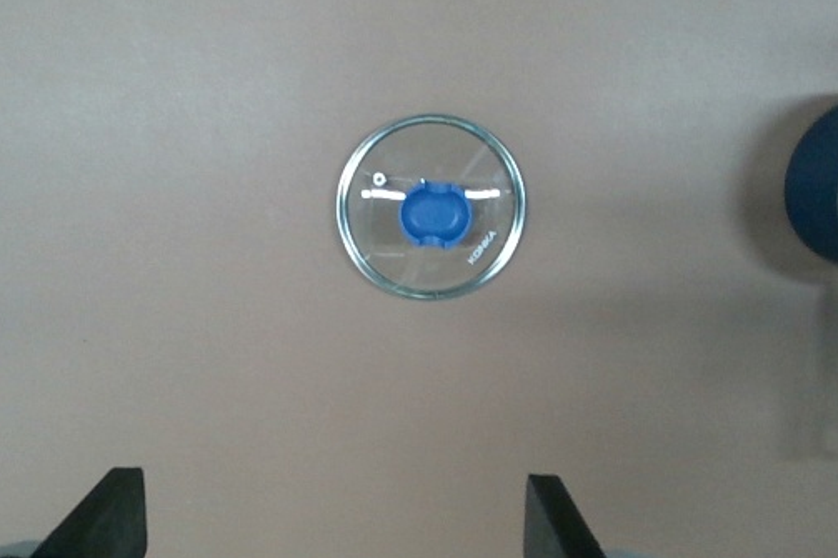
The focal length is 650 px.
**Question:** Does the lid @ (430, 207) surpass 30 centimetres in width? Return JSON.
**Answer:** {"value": false}

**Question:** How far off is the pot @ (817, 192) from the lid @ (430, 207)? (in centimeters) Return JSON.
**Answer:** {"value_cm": 32.8}

